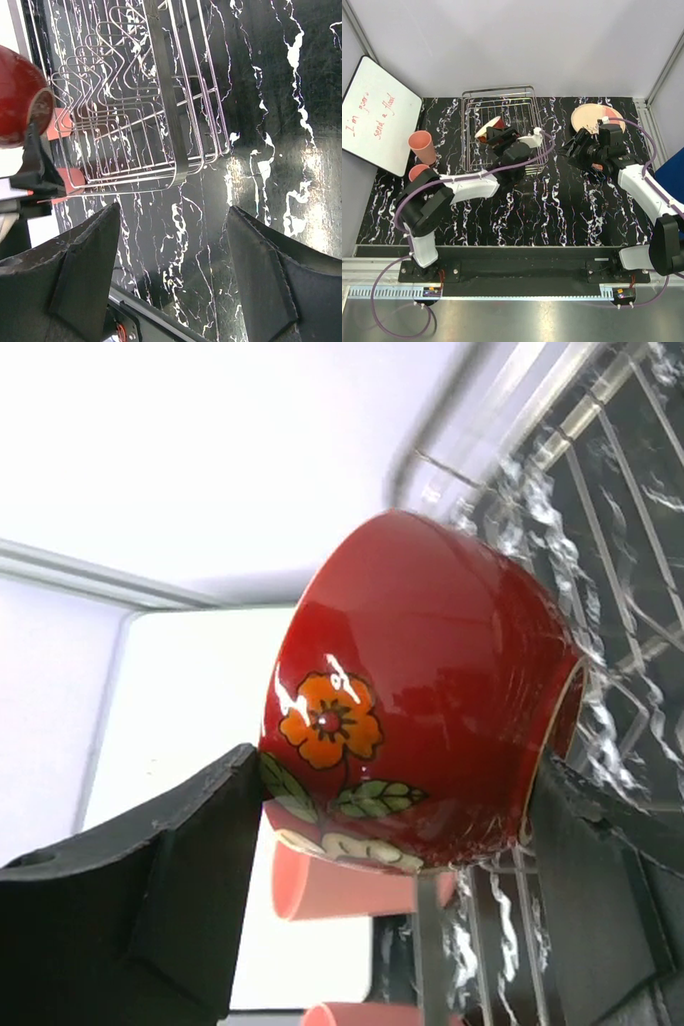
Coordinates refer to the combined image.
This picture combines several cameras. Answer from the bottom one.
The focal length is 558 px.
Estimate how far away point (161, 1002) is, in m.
0.084
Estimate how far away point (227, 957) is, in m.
0.114
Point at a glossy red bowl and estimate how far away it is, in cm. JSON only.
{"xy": [421, 699], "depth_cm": 12.6}
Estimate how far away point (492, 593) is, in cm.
13.9
